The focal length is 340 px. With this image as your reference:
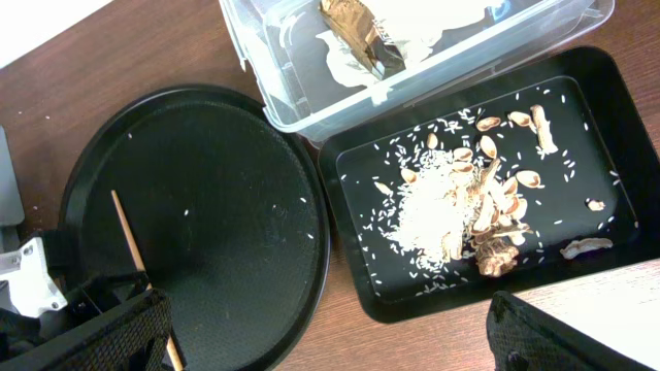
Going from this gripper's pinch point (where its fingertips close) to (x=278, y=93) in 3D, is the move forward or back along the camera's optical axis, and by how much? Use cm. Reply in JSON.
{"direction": "forward", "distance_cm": 22.5}

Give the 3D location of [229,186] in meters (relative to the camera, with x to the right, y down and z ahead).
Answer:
(-0.116, 0.001, 0.397)

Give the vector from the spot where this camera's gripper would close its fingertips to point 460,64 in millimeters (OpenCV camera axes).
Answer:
(113, -137, 188)

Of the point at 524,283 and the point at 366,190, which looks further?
the point at 366,190

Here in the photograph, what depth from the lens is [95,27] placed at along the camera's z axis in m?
0.476

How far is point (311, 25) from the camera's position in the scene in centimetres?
38.8

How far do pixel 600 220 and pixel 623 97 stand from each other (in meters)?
0.109

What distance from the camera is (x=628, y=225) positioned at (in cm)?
29.9

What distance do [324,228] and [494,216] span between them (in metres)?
0.169

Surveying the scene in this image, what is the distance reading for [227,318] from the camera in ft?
1.261

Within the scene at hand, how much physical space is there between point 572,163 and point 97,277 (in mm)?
462

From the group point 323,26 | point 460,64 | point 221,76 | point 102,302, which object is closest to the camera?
point 460,64

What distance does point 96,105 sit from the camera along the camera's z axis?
46.3 centimetres

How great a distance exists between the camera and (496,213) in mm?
320

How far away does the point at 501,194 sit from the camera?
321mm

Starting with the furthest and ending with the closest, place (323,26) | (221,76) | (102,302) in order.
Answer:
(221,76), (323,26), (102,302)

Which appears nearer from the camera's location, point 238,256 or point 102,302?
point 102,302

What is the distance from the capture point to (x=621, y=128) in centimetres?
28.9

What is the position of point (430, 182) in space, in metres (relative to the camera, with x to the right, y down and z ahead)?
(0.105, -0.002, 0.341)

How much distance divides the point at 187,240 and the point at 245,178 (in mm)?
106

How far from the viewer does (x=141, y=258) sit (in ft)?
1.371

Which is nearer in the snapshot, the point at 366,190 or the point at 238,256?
the point at 366,190

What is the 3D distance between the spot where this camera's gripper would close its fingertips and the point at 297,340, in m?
0.282

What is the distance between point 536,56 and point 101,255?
1.833 ft

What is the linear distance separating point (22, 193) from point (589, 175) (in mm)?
707

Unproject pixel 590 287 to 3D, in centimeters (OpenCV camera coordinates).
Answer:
(24.0, 9.3, 30.2)

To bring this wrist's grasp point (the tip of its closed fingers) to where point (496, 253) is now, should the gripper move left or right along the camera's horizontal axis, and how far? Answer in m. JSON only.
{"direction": "right", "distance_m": 0.151}
